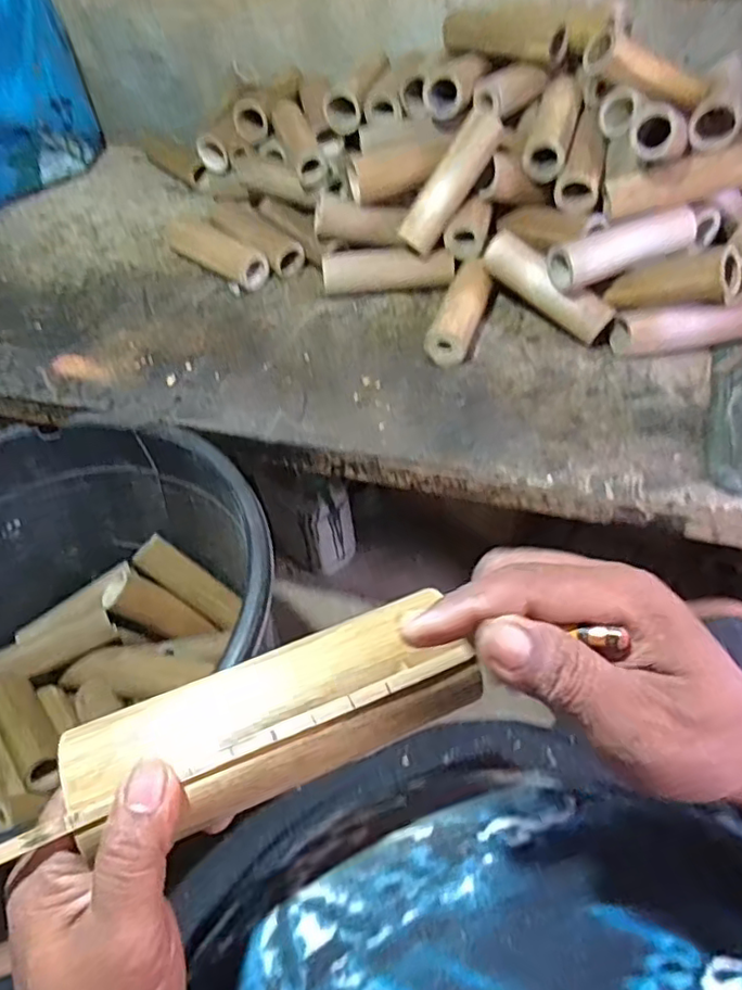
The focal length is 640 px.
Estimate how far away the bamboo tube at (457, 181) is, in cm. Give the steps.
Opposite edges: (495, 113), (409, 248)
Physical size ≈ 20.8 cm
Size in the image = sqrt((495 - 409)^2 + (248 - 113)^2) = 160 px
Distance from the camera = focal length * physical size / size in the image = 640 * 20.8 / 160 = 83.2 cm
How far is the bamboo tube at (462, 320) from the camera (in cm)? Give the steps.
Opposite edges: (481, 261), (433, 363)
Physical size ≈ 14.7 cm
Size in the image = sqrt((481 - 433)^2 + (363 - 261)^2) = 113 px
Distance from the camera = focal length * physical size / size in the image = 640 * 14.7 / 113 = 83.3 cm
